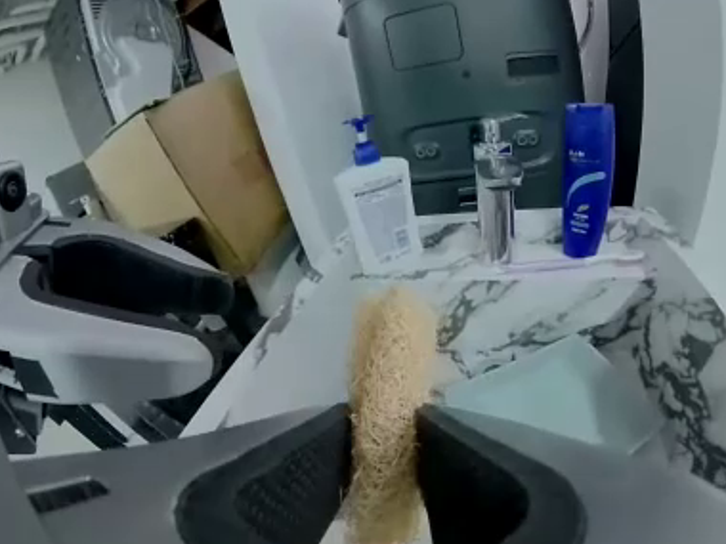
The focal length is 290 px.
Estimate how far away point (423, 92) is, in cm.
58.8
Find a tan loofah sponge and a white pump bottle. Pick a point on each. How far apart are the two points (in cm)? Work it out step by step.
Tan loofah sponge: at (388, 399), depth ≈ 9.9 cm
White pump bottle: at (379, 210), depth ≈ 34.1 cm
Gap across the image ≈ 11.3 cm
Depth gap = 34.1 − 9.9 = 24.2 cm
Distance = √(gap across the image² + depth gap²) = √(11.3² + 24.2²) = 26.7 cm
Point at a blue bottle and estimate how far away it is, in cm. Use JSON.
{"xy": [589, 178], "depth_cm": 26.3}
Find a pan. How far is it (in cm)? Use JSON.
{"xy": [585, 380], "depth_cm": 30.5}
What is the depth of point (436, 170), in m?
0.678
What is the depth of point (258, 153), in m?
0.711
